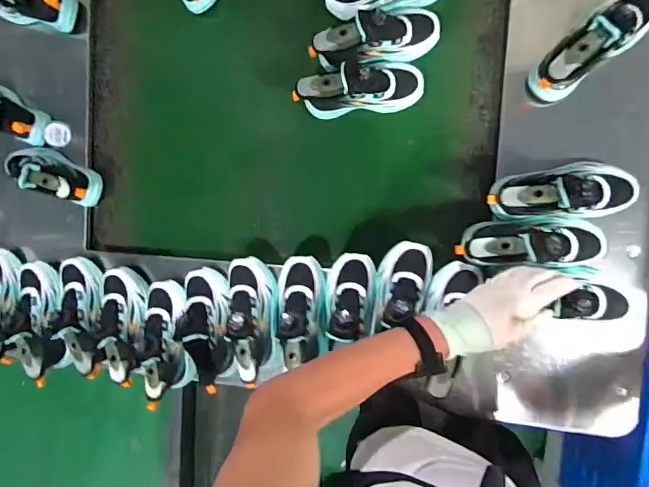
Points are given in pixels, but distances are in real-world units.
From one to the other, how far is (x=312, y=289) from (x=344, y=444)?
0.265 metres

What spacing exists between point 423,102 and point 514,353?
1.501ft

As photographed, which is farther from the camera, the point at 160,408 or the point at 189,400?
the point at 160,408

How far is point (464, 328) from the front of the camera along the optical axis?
507 mm

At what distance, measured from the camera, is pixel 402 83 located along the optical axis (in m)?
0.688

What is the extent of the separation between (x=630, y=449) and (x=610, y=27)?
2.419 ft

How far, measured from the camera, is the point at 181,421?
129.8 centimetres

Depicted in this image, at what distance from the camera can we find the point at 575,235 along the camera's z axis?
61.3 centimetres

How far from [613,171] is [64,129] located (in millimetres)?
990

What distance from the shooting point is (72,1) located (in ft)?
2.612

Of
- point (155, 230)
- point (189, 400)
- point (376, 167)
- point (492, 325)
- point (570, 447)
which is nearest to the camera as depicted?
point (492, 325)

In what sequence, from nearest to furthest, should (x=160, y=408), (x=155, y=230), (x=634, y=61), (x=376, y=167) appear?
(x=634, y=61), (x=376, y=167), (x=155, y=230), (x=160, y=408)

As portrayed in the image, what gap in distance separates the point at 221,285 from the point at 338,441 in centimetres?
33.7

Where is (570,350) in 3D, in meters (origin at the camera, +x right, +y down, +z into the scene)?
(0.392, 0.171, 0.666)

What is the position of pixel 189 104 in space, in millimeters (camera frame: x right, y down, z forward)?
(-309, -318, 956)

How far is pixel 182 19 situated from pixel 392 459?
35.82 inches

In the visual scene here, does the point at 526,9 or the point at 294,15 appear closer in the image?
the point at 526,9

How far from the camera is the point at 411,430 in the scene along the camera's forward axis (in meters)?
0.579

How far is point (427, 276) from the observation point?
682 mm

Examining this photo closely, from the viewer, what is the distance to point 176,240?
3.124ft

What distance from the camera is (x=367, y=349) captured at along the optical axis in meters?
0.488

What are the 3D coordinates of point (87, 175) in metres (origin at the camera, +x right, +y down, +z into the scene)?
(-0.455, -0.131, 0.801)

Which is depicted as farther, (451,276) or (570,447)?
(570,447)
